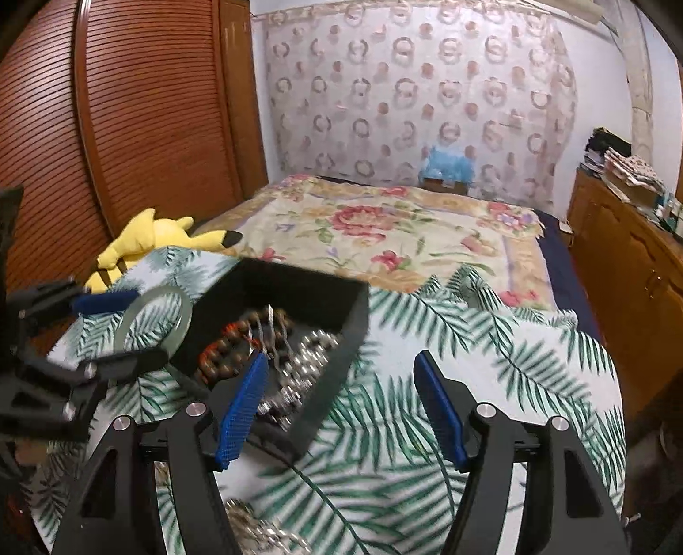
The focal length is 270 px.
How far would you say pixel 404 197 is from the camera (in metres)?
1.21

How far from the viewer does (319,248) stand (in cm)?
89.8

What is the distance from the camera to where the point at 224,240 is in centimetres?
74.3

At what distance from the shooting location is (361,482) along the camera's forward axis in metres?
0.14

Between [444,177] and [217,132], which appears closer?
[217,132]

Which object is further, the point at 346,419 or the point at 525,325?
the point at 525,325

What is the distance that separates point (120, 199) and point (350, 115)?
163.7 cm

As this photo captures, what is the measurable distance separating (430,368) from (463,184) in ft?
6.03

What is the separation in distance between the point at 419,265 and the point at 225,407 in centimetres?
77.8

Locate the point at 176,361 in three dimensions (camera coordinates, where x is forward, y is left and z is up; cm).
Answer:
(18.6, 13.6, -6.7)

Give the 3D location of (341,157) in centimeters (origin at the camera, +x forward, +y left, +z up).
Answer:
(199.4, -0.2, 94.5)

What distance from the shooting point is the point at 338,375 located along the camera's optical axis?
179 mm

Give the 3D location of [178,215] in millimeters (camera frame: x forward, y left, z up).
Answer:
(997, 698, 272)

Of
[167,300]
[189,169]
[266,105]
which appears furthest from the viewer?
[266,105]

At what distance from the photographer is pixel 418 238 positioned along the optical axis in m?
0.93

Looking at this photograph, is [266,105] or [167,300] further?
[266,105]

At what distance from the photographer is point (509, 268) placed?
0.76 m

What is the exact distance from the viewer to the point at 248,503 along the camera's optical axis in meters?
0.13

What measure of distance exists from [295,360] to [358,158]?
2018mm

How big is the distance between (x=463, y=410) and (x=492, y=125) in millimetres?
1990

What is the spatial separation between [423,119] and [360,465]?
199.0 centimetres

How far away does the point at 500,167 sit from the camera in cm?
154.9

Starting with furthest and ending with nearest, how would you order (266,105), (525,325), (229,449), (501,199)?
(266,105) → (501,199) → (525,325) → (229,449)
